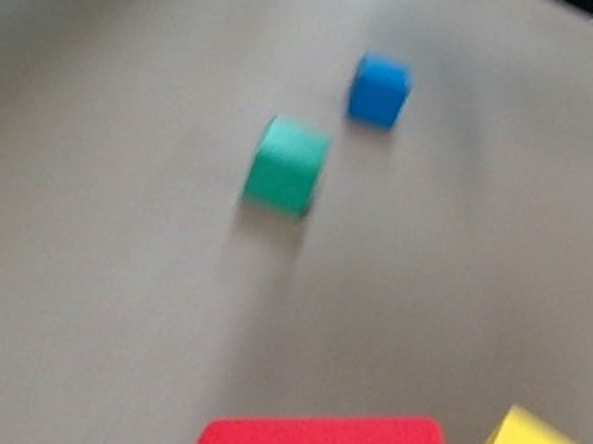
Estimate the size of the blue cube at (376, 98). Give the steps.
Actual span ≈ 6.7 cm
Opposite edges: (366, 125), (390, 61)
Span in pixels = √((390 - 366)² + (125 - 61)²) = 68 px
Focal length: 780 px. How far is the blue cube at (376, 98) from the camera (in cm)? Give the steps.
Depth = focal length × actual span / span in pixels = 780 × 6.7 / 68 = 76.9 cm
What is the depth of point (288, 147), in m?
0.589
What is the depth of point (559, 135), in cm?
96.2
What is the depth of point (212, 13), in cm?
85.0
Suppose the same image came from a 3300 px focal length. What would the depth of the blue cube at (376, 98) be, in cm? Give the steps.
Depth = focal length × actual span / span in pixels = 3300 × 6.7 / 68 = 325.1 cm
